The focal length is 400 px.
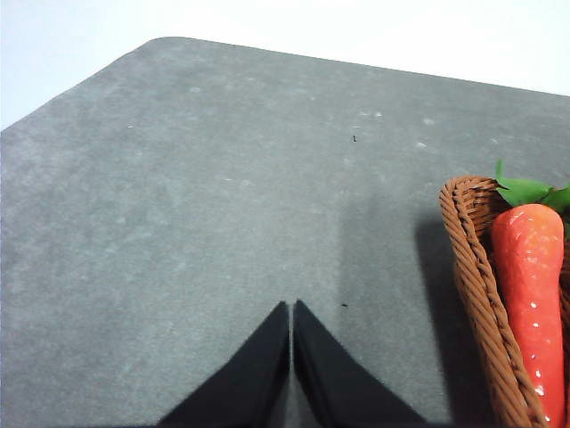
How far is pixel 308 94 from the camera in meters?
0.567

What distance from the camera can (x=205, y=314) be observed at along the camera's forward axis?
10.08 inches

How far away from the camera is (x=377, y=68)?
27.66 inches

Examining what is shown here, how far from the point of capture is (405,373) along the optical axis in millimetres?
239

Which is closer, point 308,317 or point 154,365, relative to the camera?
point 308,317

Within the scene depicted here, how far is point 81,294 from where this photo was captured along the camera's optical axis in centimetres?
25.7

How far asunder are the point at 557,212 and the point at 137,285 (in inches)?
11.38

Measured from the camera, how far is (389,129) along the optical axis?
0.504 metres

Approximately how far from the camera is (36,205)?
31.9 centimetres

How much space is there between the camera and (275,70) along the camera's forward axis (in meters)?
0.632

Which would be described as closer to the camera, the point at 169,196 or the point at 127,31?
the point at 169,196

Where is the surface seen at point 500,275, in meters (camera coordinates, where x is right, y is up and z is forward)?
(0.128, -0.039, 0.256)

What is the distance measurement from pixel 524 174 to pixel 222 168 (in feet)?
1.075

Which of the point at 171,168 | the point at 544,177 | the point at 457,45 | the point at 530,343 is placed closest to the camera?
the point at 530,343

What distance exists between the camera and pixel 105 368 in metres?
0.221

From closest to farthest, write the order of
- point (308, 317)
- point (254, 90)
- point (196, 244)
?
point (308, 317) → point (196, 244) → point (254, 90)

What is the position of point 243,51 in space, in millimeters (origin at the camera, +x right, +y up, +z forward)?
(-91, 279, 698)

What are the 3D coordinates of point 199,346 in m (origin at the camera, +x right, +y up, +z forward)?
(-0.057, -0.078, 0.238)

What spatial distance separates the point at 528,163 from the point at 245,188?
33.2cm

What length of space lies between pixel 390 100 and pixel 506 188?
33.6cm

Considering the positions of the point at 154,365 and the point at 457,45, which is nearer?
the point at 154,365

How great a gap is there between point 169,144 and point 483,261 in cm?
31.8

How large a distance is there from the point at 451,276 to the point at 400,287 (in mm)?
45
